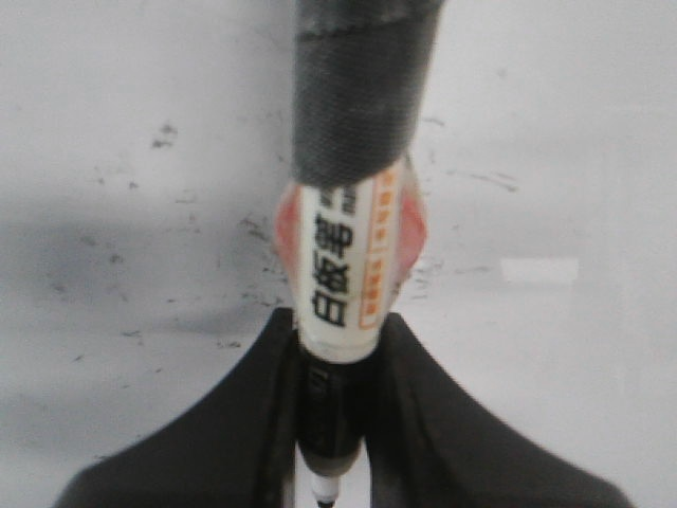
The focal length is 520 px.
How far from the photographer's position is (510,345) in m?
0.154

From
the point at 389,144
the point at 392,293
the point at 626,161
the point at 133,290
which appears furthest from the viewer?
the point at 133,290

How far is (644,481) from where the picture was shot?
198mm

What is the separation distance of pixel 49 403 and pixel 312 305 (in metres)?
0.128

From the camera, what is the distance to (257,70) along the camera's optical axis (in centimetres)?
10.6

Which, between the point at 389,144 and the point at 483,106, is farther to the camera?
the point at 483,106

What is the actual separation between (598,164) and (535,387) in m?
0.080

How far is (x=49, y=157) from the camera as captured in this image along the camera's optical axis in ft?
0.388

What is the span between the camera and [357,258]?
8.4cm

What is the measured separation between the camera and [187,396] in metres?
0.169

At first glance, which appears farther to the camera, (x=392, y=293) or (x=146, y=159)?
(x=146, y=159)

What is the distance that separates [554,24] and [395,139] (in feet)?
0.162

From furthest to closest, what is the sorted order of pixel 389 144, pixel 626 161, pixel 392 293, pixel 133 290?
1. pixel 133 290
2. pixel 626 161
3. pixel 392 293
4. pixel 389 144

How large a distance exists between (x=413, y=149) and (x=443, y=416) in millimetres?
60

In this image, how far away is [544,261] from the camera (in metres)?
0.135

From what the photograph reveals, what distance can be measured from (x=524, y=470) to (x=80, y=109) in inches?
4.19

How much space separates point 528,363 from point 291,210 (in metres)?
0.106

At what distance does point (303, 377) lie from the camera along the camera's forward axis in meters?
0.102

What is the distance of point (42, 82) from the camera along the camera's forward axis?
108 millimetres

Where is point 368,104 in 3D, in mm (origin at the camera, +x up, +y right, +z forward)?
(17, 4, 70)

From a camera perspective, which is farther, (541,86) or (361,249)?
(541,86)

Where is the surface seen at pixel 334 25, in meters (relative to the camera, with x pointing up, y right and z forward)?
(0.026, -0.001, 0.065)

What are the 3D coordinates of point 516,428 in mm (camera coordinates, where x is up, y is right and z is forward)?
(-67, 60, 178)
